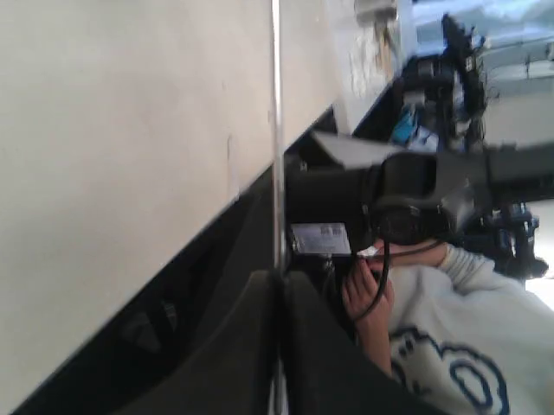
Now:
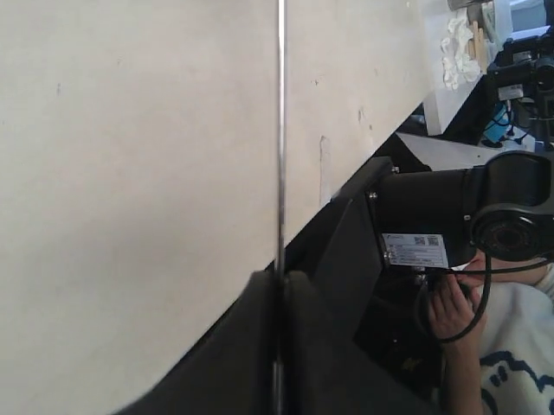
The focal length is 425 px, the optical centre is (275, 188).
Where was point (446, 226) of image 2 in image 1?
[348, 216]
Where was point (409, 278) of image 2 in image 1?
[318, 265]
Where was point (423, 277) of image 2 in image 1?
[330, 263]
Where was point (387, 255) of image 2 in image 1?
[295, 244]
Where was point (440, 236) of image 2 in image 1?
[342, 225]
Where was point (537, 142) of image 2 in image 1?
[439, 140]
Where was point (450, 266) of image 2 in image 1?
[353, 252]
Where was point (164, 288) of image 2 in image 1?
[48, 293]
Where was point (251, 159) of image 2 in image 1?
[150, 154]
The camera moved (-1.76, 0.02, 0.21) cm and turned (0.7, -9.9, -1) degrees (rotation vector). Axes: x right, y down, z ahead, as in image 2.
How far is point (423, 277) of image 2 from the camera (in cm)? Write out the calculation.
In image 1: (330, 263)
Lens distortion: small
Corrected for the turn = (330, 263) rotated by (-0.7, 9.9, 1) degrees = (406, 273)
Disparity in x = 406 − 423 = -17 px
Pixels from centre = 406 − 275 = 131 px
Depth = (focal length × move right − pixels from centre × move ahead) ÷ disparity = (425 × (-1.76) − 131 × 0.21) ÷ (-17) = (-748 − 27.51) ÷ (-17) = -775.51 ÷ (-17) = 45.6 cm
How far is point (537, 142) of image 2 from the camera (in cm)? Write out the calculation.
In image 1: (439, 140)
Lens distortion: small
Corrected for the turn = (439, 140) rotated by (-0.7, 9.9, 1) degrees = (531, 145)
Disparity in x = 531 − 537 = -6 px, too small to triangulate
Estimated depth ≈ 147.5 cm
